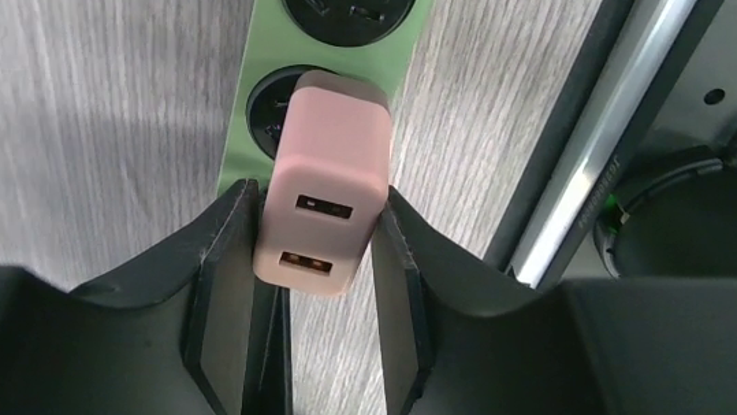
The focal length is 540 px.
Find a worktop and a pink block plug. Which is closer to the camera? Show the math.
Worktop: at (64, 11), depth ≈ 18.0 cm
Pink block plug: at (324, 184), depth ≈ 11.9 cm
Compare the depths: 11.9 < 18.0
Answer: pink block plug
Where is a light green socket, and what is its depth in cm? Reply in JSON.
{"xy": [274, 39], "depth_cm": 14.9}
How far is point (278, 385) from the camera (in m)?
0.17
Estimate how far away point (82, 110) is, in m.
0.20
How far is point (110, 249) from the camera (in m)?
0.24
